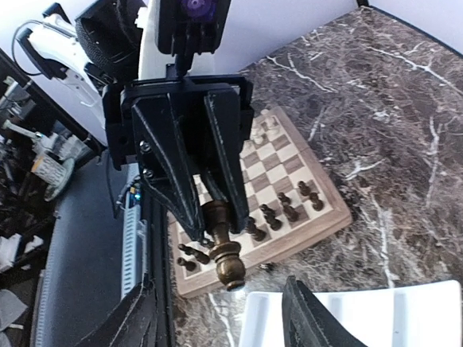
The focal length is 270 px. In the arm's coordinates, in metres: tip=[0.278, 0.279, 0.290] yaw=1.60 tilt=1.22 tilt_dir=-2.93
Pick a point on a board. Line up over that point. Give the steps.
Board: pixel (274, 164)
Spot straight below the gripper: (321, 331)
Offset right in the picture ≈ -0.027 m
Offset up in the picture ≈ 0.272 m
Picture right, in the arm's axes = (cos(yaw), sin(yaw)) = (cos(1.60), sin(1.60)) = (-0.029, 1.000)
Picture up, in the arm's axes = (-sin(yaw), cos(yaw)) = (-1.000, -0.029)
Move = offset right × picture right + offset up × picture up = -0.027 × (-0.029, 1.000) + 0.272 × (-1.000, -0.029) = (-0.271, -0.035) m
New position = tip + move = (0.278, 0.279) + (-0.271, -0.035) = (0.007, 0.244) m
Length of the move = √((-0.271)² + (-0.035)²) = 0.273 m
Lined up before moving (within 0.02 m)? 0.273 ≥ 0.02, so no
